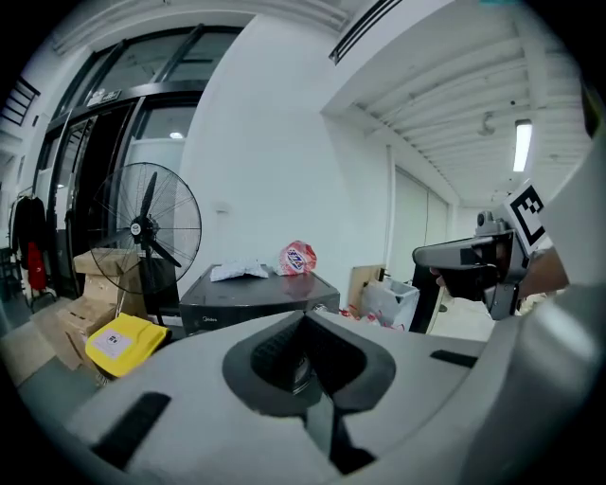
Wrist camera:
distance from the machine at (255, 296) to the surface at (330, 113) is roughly 190 centimetres
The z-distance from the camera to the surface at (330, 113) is 127 centimetres.
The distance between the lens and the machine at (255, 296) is 49 centimetres.
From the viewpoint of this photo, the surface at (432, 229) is 280 centimetres away.
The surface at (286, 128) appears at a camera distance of 116 centimetres.
